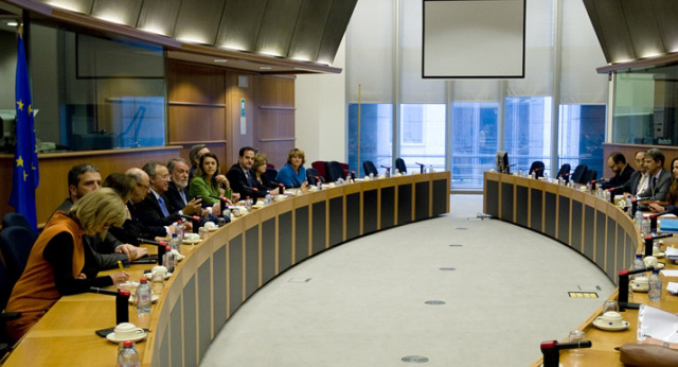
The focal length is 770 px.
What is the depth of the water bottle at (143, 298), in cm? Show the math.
Opposite edges: (143, 277), (143, 314)
Real span ~ 16.4 cm
Apparent span = 314 - 277 = 37 px
Depth = focal length * real span / apparent span = 770 * 16.4 / 37 = 341.3 cm
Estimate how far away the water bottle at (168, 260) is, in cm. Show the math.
Opposite edges: (169, 245), (168, 271)
Real span ~ 14.8 cm
Apparent span = sqrt((169 - 168)**2 + (271 - 245)**2) = 26 px
Depth = focal length * real span / apparent span = 770 * 14.8 / 26 = 438.3 cm
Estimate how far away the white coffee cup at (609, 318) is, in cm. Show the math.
Opposite edges: (594, 320), (624, 322)
Real span ~ 13.1 cm
Apparent span = sqrt((624 - 594)**2 + (322 - 320)**2) = 30 px
Depth = focal length * real span / apparent span = 770 * 13.1 / 30 = 336.2 cm
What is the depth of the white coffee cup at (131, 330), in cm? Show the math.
Opposite edges: (111, 334), (143, 329)
Real span ~ 13.0 cm
Apparent span = sqrt((143 - 111)**2 + (334 - 329)**2) = 32 px
Depth = focal length * real span / apparent span = 770 * 13.0 / 32 = 312.8 cm
